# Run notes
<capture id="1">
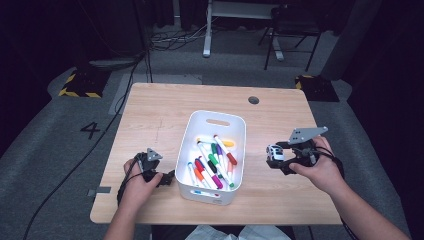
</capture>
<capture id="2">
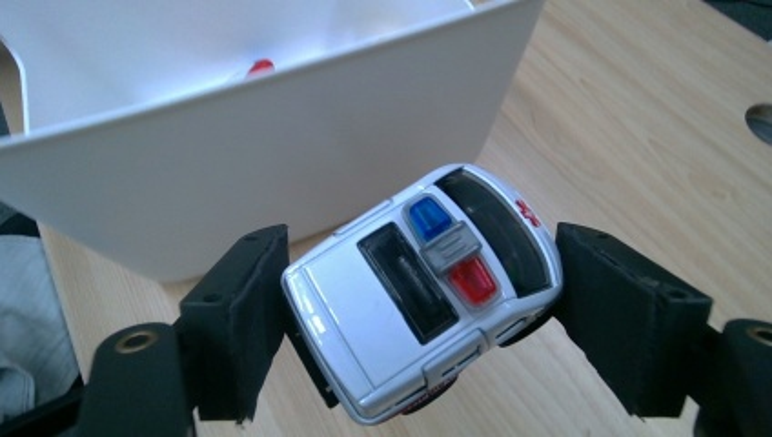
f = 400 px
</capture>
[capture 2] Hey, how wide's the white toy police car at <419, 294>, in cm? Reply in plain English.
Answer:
The estimated width of the white toy police car at <419, 294> is 3.6 cm.
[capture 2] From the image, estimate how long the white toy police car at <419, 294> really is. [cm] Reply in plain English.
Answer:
The longest visible dimension of the white toy police car at <419, 294> is 5.4 cm.
